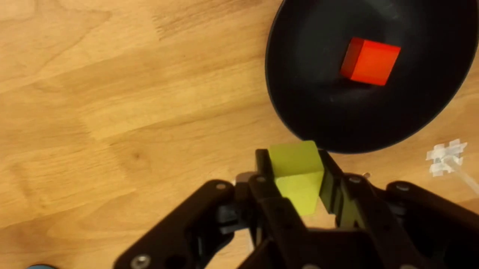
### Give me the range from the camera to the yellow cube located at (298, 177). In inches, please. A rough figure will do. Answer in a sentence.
In camera coordinates, the yellow cube located at (298, 177) has a depth of 6 in.

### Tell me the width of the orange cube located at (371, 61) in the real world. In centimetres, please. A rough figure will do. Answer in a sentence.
A gripper closing on the orange cube located at (371, 61) needs an opening of about 4 cm.

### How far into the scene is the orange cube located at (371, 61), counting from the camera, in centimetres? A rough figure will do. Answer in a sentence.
The depth of the orange cube located at (371, 61) is 25 cm.

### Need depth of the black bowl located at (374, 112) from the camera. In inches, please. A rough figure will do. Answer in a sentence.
The range from the camera to the black bowl located at (374, 112) is 11 in.

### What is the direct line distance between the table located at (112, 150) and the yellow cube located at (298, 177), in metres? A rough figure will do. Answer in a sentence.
The yellow cube located at (298, 177) lies at a distance from the table located at (112, 150) of about 0.25 m.

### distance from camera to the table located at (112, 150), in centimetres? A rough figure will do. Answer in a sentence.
Relative to the camera, the table located at (112, 150) sits at a depth of 32 cm.

